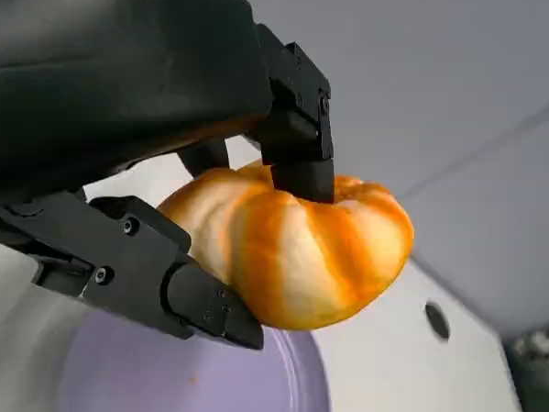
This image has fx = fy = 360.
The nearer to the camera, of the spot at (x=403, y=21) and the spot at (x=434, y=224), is the spot at (x=403, y=21).
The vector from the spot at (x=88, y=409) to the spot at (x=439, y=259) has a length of 17.3 inches.
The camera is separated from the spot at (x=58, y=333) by 8.3 inches.
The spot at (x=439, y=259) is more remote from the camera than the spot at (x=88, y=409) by 11.5 inches.
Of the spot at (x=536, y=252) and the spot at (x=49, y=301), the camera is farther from the spot at (x=536, y=252).
